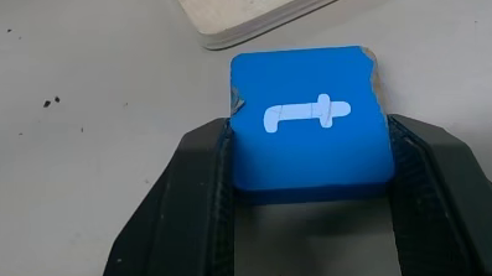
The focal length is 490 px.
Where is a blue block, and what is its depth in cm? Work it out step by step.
Pixel: (311, 139)
Edges: (233, 129), (386, 120)
Size in pixels = √((386 − 233)² + (129 − 120)²) = 153 px
Physical size ≈ 2.9 cm
Distance from the camera = focal length × physical size / size in pixels = 490 × 2.9 / 153 = 9.3 cm
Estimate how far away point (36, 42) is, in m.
0.124
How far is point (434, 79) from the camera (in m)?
0.112
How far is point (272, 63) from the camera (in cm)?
10.3
